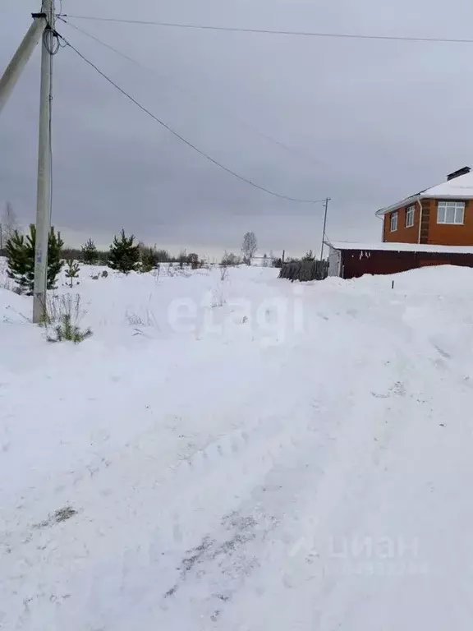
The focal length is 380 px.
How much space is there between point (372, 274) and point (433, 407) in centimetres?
1532

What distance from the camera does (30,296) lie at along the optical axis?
12500 mm

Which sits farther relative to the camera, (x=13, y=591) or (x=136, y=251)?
(x=136, y=251)

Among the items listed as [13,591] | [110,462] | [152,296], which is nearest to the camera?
[13,591]

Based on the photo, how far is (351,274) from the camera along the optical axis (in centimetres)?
1986

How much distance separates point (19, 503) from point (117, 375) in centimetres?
205

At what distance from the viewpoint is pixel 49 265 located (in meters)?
13.1

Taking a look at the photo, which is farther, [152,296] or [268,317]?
[152,296]

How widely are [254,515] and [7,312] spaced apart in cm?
691

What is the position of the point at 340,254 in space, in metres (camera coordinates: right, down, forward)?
(5.63, -3.31, 20.47)

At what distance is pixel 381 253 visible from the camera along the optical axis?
763 inches

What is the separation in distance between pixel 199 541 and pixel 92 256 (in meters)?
30.9

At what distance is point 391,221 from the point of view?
2667 cm

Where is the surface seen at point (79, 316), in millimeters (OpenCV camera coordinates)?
(-3047, 24, 7320)

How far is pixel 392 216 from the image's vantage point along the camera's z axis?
26.3 meters

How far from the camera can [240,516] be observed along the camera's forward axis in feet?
8.06

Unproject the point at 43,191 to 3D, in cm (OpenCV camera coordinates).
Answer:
(-335, -215, 657)

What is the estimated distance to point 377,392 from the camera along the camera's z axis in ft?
15.1

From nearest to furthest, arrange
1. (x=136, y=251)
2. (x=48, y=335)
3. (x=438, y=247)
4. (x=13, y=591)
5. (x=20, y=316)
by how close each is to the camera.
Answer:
(x=13, y=591) → (x=48, y=335) → (x=20, y=316) → (x=438, y=247) → (x=136, y=251)

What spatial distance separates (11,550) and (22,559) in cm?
11

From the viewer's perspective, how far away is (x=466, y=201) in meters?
20.9

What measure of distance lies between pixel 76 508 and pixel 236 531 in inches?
40.7
